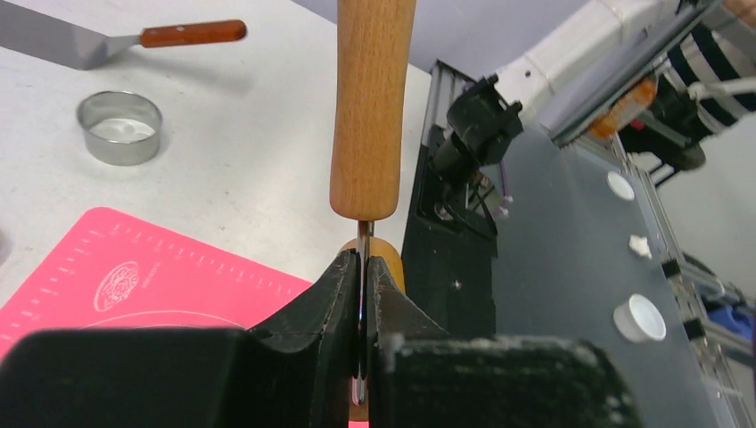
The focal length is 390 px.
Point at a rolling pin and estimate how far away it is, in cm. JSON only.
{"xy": [373, 22], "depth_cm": 12.0}
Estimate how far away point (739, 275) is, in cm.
177.6
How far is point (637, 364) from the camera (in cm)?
53.0
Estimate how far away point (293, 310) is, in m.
0.090
